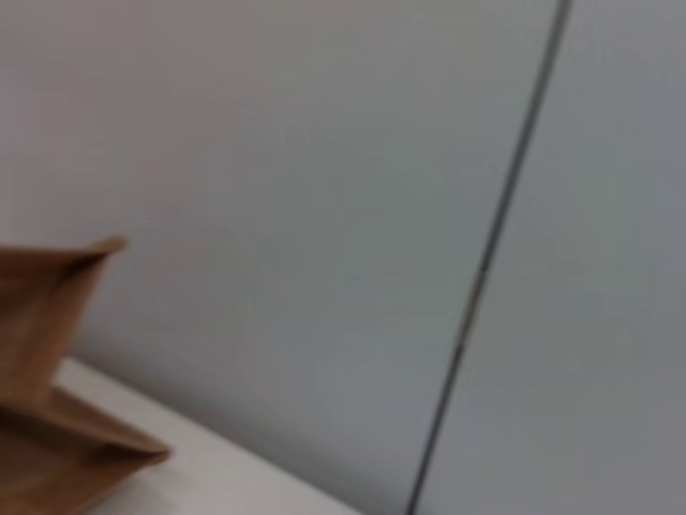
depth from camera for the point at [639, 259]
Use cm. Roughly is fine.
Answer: About 31cm
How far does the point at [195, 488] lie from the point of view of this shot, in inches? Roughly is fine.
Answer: About 14in
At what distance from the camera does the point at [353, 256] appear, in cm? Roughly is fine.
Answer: About 37cm
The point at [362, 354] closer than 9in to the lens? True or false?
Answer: False
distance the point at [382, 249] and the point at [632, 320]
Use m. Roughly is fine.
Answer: About 0.13m
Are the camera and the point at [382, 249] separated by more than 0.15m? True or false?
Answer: True
